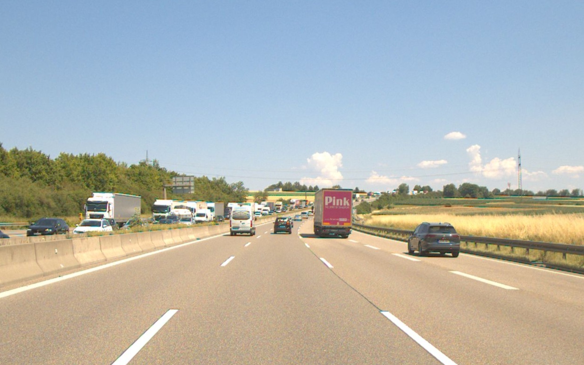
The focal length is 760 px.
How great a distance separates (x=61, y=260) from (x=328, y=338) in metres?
13.2

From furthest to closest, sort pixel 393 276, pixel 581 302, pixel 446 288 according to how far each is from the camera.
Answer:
pixel 393 276, pixel 446 288, pixel 581 302

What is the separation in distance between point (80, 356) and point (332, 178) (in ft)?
178

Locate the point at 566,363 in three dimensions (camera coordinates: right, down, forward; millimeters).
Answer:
(3010, 1888, 8244)

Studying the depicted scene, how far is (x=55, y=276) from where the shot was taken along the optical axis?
18.9 meters

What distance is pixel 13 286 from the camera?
52.9 feet

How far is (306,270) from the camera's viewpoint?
22455 mm

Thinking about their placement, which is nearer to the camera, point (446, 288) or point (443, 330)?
point (443, 330)

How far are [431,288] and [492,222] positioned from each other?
115 feet

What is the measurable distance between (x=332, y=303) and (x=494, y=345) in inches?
184

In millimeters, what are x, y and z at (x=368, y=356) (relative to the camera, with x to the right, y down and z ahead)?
(865, 1870, 8472)

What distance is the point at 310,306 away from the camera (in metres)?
13.3

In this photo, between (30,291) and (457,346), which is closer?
(457,346)

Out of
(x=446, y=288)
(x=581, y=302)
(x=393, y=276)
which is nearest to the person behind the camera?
(x=581, y=302)

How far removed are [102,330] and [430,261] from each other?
19.2 meters

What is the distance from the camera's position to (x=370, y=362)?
8028 mm

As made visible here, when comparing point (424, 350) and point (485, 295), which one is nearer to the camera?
point (424, 350)

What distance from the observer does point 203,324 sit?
10.8 meters

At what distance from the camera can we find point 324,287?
16947 mm

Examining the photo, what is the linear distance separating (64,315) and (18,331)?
1.56 metres

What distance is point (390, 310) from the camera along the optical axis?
12.8 m

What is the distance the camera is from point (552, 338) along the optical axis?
9983mm

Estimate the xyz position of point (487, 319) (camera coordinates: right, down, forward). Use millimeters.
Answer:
(3087, 2060, 11892)
